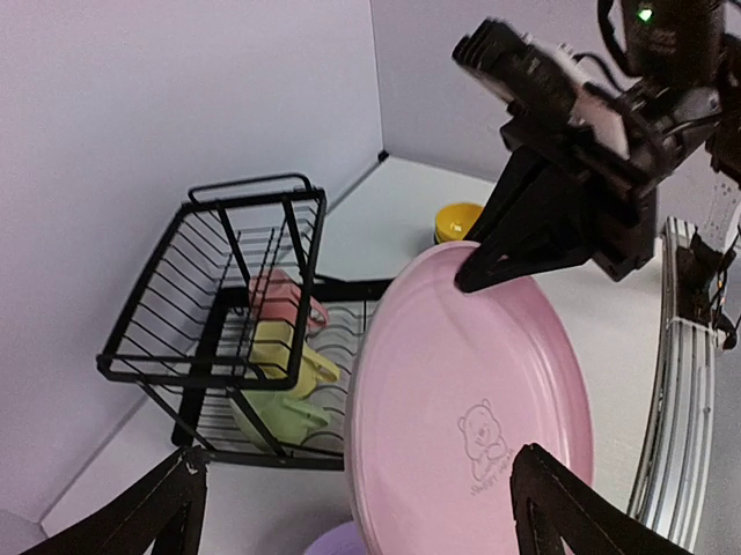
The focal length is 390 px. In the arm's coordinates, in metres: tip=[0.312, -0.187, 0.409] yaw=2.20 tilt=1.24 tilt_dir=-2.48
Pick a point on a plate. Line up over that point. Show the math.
Plate: at (463, 394)
Spot straight below the gripper: (370, 502)
Offset right in the image ≈ 0.045 m
Offset up in the image ≈ 0.060 m
Image right, in the arm's axes = (cos(yaw), sin(yaw)) = (cos(2.20), sin(2.20)) = (-0.589, 0.808)
Image up, in the arm's axes = (-sin(yaw), cos(yaw)) = (-0.808, -0.589)
Move = offset right · image right + offset up · image up = 0.045 · (-0.589, 0.808) + 0.060 · (-0.808, -0.589) = (-0.075, 0.001) m
Target = tip + move = (0.312, -0.187) + (-0.075, 0.001) = (0.237, -0.186) m
Distance to move = √((-0.075)² + 0.001²) = 0.075 m
Lined up before moving (within 0.02 m)? 0.075 ≥ 0.02, so no
